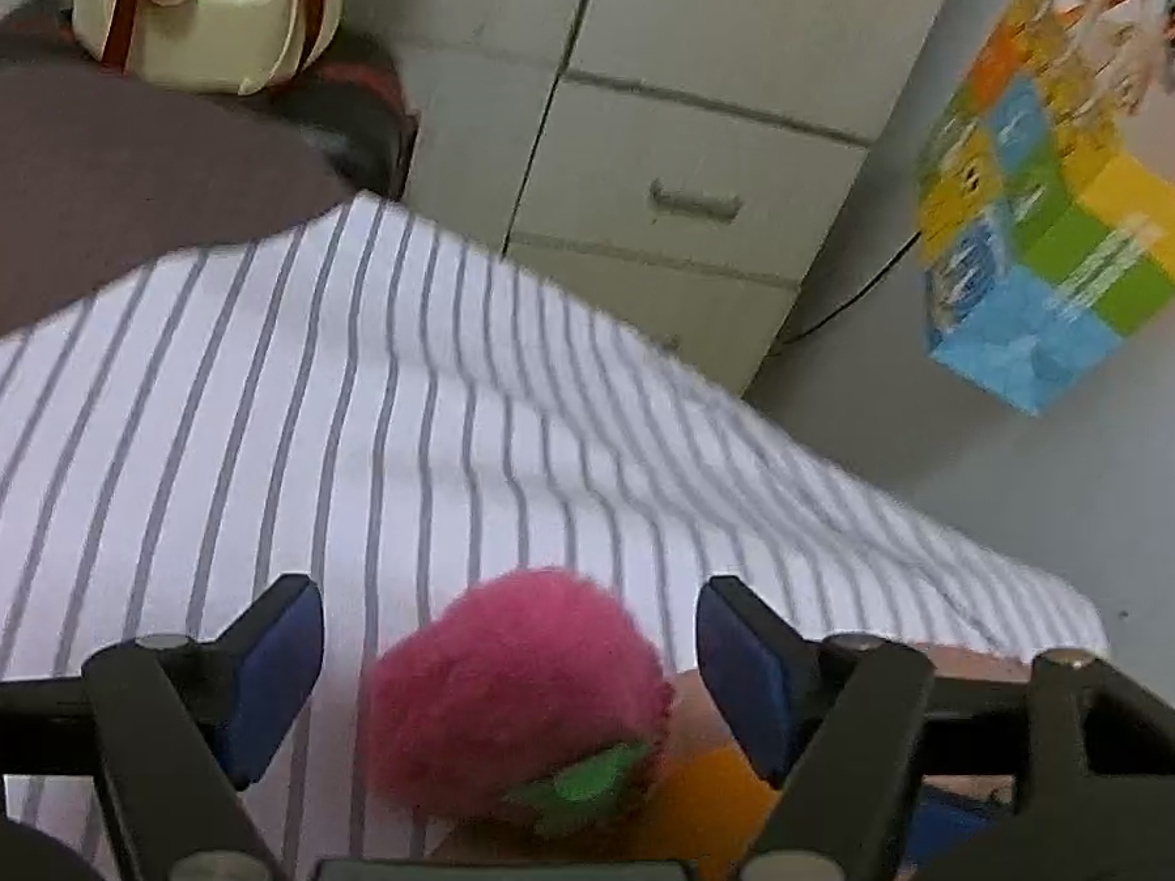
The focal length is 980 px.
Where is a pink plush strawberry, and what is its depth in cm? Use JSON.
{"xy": [519, 696], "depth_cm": 15.4}
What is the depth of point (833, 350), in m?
1.054
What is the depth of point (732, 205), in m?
1.002
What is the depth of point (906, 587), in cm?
27.3
